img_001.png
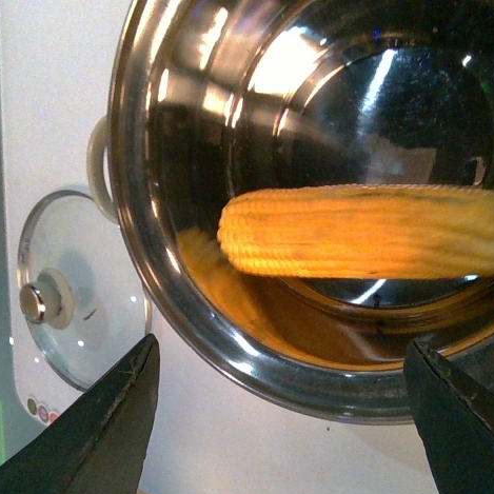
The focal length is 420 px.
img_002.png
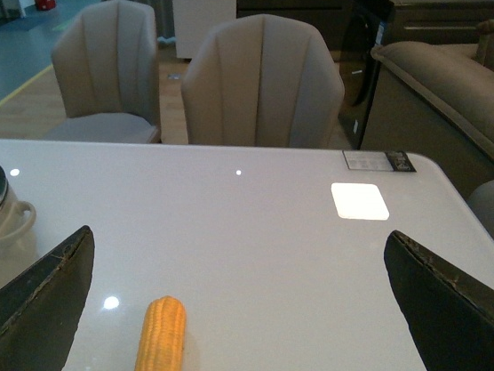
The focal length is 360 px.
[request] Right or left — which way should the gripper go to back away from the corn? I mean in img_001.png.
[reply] left
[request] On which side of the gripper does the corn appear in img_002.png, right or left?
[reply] left
